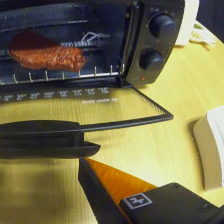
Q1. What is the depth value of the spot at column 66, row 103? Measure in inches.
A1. Looks like 10.8 in.

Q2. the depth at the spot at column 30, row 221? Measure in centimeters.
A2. It's roughly 17.0 cm from the lens.

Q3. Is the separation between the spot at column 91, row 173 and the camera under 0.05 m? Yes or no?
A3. No

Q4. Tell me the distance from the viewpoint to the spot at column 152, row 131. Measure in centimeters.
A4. Somewhere near 27.4 cm.

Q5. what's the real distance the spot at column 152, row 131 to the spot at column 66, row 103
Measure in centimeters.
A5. Looks like 14.9 cm.

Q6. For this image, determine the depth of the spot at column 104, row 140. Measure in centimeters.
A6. Somewhere near 25.3 cm.

